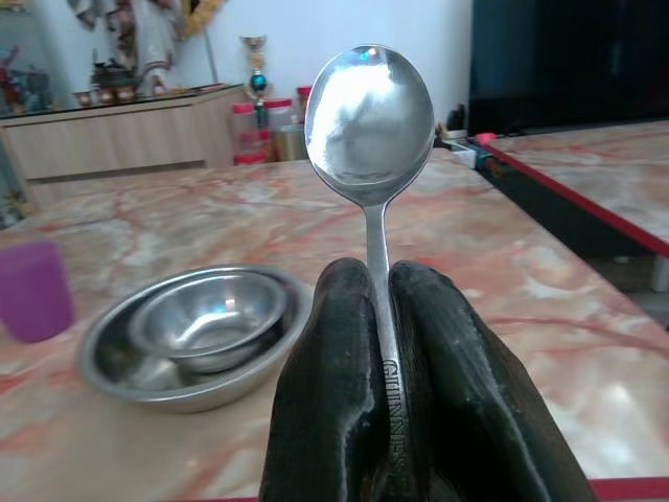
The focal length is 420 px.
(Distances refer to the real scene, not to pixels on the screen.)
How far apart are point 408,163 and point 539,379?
0.709 ft

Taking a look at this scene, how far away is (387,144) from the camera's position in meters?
0.13

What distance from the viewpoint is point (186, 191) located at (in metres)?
0.81

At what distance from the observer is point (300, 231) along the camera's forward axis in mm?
555

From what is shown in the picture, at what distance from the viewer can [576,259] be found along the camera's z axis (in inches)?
16.40

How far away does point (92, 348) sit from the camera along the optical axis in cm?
26.9

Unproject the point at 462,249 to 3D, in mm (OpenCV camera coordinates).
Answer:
(139, 3, 461)

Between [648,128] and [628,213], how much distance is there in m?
0.59

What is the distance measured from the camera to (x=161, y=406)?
23.8cm

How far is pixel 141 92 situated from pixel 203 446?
128.0 cm

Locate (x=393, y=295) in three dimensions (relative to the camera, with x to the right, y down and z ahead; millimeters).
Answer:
(12, 10, 86)

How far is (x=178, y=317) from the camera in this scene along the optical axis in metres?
0.32

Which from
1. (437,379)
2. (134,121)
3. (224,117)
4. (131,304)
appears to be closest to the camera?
(437,379)

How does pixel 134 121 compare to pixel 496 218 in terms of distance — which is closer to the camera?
pixel 496 218

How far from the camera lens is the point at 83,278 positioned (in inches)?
19.10

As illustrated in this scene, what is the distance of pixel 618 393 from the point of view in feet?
0.84

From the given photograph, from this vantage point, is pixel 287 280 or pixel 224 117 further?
pixel 224 117

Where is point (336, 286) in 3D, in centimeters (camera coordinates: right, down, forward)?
(0.0, 0.7, 7.9)

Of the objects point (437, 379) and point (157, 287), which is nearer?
point (437, 379)

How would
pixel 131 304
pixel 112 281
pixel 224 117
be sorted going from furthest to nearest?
1. pixel 224 117
2. pixel 112 281
3. pixel 131 304

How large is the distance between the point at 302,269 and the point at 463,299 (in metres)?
0.37

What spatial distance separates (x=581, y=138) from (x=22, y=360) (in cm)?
101.6

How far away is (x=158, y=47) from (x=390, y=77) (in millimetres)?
1369
